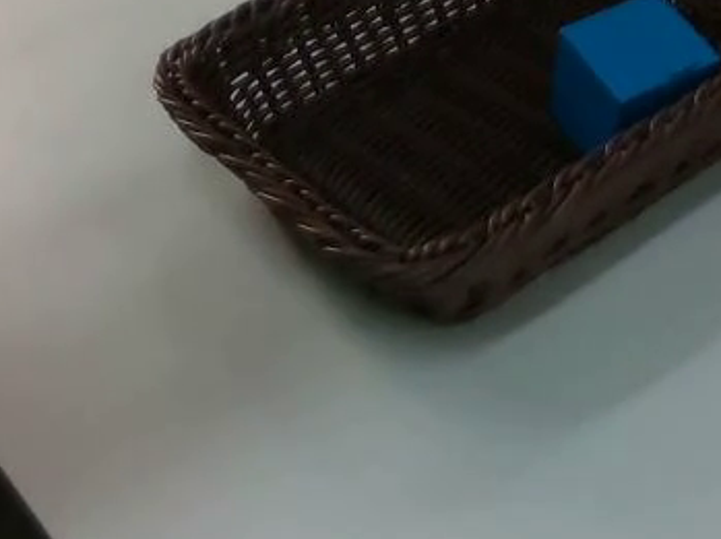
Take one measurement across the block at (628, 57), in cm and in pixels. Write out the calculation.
Actual size ~ 6.8 cm
Endpoints: (551, 108), (686, 20)
Size in pixels = sqrt((686 - 551)**2 + (108 - 20)**2) = 161 px
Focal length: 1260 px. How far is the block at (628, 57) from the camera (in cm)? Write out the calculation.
Distance from the camera = focal length * actual size / size in pixels = 1260 * 6.8 / 161 = 53.2 cm
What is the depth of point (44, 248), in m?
0.555
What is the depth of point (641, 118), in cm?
51.7
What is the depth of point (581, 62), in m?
0.525
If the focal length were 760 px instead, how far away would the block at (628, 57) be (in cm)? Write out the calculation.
Distance from the camera = focal length * actual size / size in pixels = 760 * 6.8 / 161 = 32.1 cm
